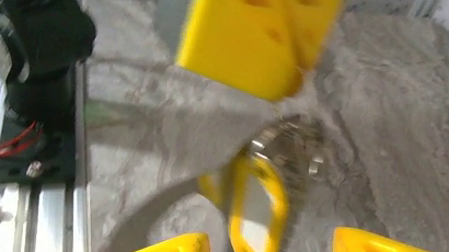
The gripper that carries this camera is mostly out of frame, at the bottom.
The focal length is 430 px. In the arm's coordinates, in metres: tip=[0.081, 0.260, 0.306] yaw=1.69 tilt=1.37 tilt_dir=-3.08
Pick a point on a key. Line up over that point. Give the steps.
Key: pixel (256, 209)
Going straight down, the gripper lands: below the picture
Offset right in the picture ≈ 0.001 m
Offset up in the picture ≈ 0.027 m
Picture right, in the arm's axes = (cos(yaw), sin(yaw)) = (cos(1.69), sin(1.69)) = (-0.119, 0.993)
Picture up, in the arm's axes = (-sin(yaw), cos(yaw)) = (-0.993, -0.119)
Move = offset right × picture right + offset up × picture up = 0.001 × (-0.119, 0.993) + 0.027 × (-0.993, -0.119) = (-0.027, -0.002) m
Goal = tip + move = (0.081, 0.260) + (-0.027, -0.002) = (0.054, 0.258) m
Distance to move = √((-0.027)² + (-0.002)²) = 0.027 m
Lined up already (within 0.02 m)? 0.027 ≥ 0.02, so no
